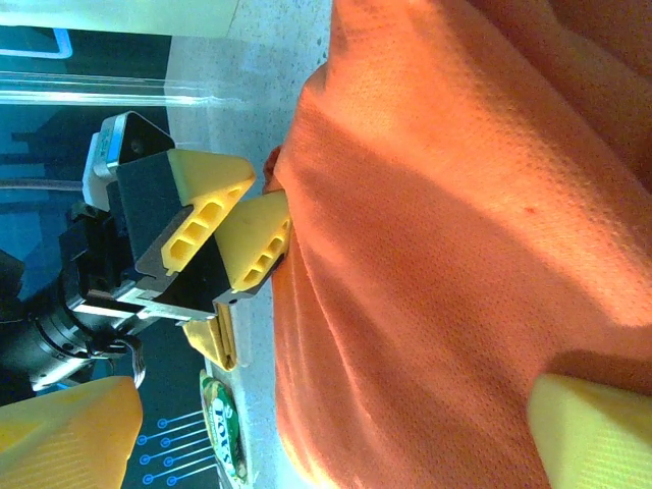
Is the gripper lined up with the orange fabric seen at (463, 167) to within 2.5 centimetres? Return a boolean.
False

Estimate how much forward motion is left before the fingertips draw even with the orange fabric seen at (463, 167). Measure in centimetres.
Depth-wise, along the approach, the orange fabric seen at (463, 167) lies in front of the fingers by 3.5 centimetres.

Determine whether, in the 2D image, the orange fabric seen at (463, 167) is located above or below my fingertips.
The orange fabric seen at (463, 167) appears above the fingertips in the 2D image.

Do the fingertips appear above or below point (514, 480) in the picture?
In the picture, the fingertips are above point (514, 480).

